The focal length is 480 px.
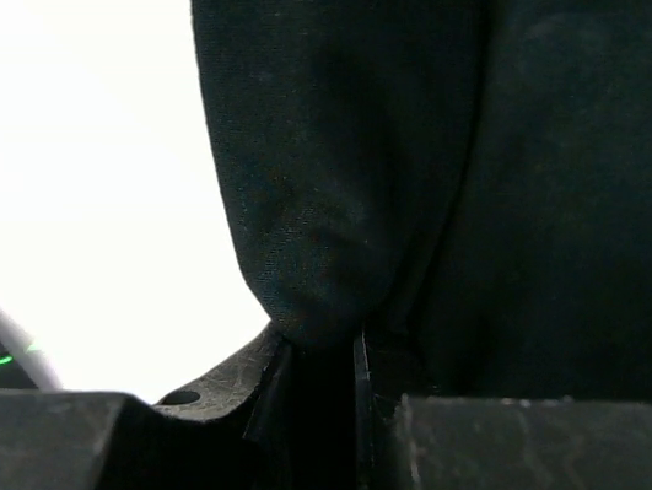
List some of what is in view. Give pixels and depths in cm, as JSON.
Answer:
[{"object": "black t-shirt", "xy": [436, 140], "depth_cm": 11.8}]

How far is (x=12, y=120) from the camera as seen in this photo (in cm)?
28.7

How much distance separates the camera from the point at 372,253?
11.2 cm

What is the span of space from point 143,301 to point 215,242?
0.082 metres

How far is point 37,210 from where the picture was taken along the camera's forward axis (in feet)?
1.011

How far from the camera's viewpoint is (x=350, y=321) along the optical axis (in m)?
0.117

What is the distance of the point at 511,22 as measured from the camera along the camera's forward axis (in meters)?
0.104

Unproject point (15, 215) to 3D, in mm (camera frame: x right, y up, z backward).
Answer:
(-210, 20, -334)

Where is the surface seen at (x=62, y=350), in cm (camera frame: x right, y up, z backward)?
(-19.6, -7.9, -36.4)

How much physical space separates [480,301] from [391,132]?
0.052 metres

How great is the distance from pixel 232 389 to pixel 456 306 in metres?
0.075

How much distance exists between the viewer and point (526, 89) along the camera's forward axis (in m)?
0.105

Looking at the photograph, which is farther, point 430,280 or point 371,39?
point 430,280

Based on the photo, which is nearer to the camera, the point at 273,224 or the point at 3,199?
the point at 273,224

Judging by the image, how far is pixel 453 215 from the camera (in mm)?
126

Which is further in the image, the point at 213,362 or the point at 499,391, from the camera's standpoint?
the point at 213,362

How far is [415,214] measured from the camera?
0.402 ft
